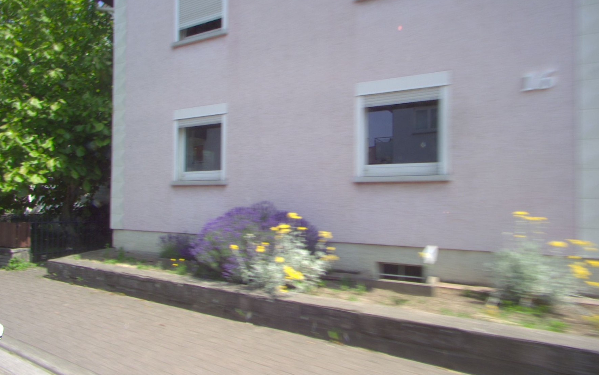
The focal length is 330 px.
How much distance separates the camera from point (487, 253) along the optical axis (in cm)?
428

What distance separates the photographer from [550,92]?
408 centimetres

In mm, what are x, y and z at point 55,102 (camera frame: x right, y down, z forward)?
(-5475, -1840, 7532)

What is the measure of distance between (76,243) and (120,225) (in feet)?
10.2

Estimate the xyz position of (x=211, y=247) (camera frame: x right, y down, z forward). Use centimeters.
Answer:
(-114, 74, 431)

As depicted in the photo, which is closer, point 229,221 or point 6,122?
point 229,221

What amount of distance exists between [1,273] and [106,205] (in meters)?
7.54

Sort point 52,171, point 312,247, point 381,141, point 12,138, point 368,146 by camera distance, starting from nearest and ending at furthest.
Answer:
point 312,247
point 368,146
point 12,138
point 52,171
point 381,141

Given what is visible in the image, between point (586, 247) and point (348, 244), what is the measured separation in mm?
2748

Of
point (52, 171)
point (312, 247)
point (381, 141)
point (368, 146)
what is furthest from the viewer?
point (381, 141)

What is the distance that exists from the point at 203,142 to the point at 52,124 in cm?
357

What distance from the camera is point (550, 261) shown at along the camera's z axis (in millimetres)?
3969

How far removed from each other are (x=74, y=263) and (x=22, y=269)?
1874 millimetres

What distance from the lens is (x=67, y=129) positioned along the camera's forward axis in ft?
24.7

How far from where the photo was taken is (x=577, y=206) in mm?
3914

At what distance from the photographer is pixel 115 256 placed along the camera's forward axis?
6788 millimetres

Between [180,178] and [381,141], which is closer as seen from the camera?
[180,178]

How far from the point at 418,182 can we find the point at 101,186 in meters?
13.9

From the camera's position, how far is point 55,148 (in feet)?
23.3

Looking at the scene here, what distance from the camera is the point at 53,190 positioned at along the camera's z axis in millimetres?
12770

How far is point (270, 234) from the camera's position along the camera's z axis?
179 inches

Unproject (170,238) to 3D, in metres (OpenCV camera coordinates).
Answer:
(-2.29, 0.88, 5.90)

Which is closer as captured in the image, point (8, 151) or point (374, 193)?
point (374, 193)
